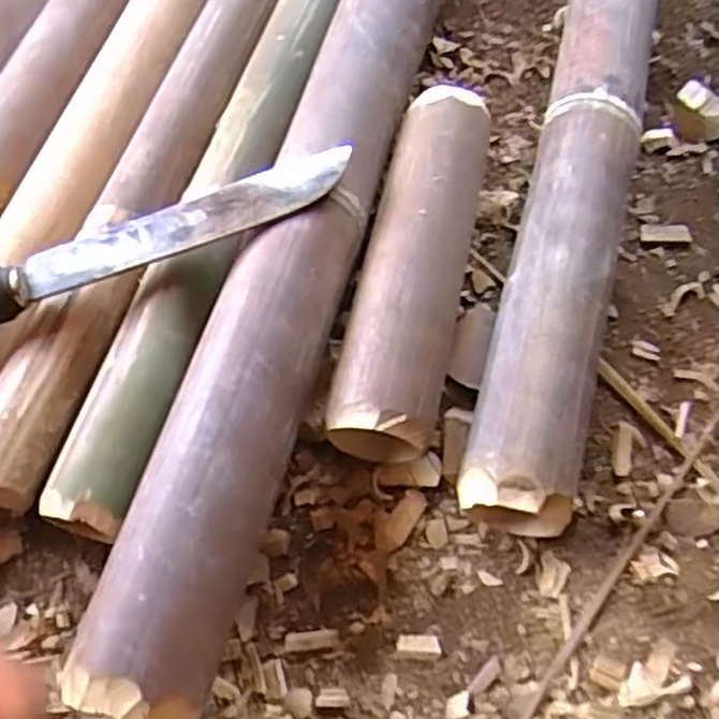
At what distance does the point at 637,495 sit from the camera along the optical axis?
462 mm

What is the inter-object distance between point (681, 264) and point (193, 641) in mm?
400

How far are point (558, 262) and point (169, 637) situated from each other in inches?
11.81

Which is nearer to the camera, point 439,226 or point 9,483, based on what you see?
point 9,483

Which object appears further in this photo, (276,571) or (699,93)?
(699,93)

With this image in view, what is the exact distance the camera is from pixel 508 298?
467mm

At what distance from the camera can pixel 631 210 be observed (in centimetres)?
55.2

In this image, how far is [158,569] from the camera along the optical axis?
36.4 centimetres

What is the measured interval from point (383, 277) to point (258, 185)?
0.099 meters

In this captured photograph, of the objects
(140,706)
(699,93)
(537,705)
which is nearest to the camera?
(140,706)

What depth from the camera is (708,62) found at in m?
0.629

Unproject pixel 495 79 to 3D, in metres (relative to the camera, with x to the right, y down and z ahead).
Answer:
(0.112, -0.232, 0.628)

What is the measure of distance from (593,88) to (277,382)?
30.4 centimetres

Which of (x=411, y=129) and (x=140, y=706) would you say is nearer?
(x=140, y=706)

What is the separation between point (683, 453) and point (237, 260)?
29.7 centimetres

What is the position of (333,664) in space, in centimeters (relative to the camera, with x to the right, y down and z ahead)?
(-1.5, 17.4, 43.1)

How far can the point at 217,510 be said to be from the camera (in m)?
0.382

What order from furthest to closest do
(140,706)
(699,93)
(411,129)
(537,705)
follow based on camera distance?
(699,93)
(411,129)
(537,705)
(140,706)

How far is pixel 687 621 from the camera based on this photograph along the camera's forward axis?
42.7cm

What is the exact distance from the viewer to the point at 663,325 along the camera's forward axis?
1.671 feet

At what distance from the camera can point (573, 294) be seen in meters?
0.446

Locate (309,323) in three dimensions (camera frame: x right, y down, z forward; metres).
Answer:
(-0.029, -0.021, 0.441)

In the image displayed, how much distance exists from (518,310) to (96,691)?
0.988 feet
